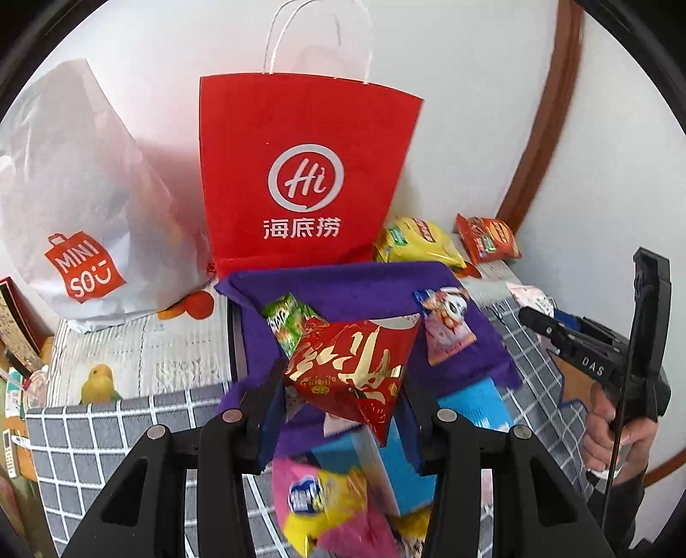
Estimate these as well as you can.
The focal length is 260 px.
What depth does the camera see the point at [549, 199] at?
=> 473 mm.
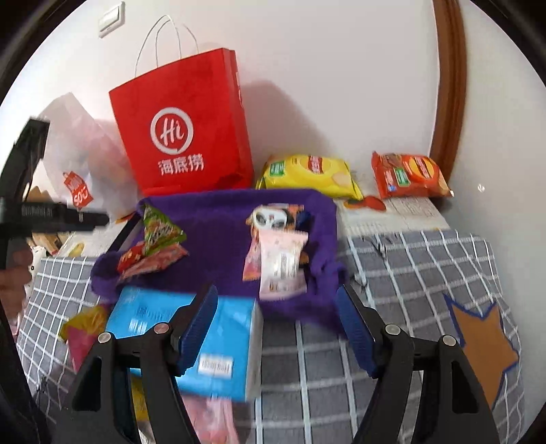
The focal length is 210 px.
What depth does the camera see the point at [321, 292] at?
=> 193 mm.
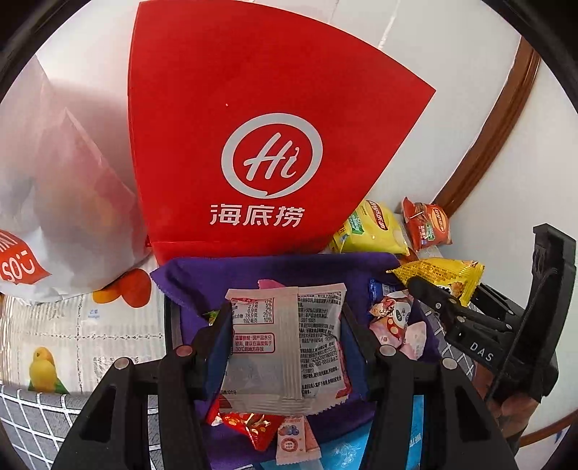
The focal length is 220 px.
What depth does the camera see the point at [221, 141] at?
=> 142 mm.
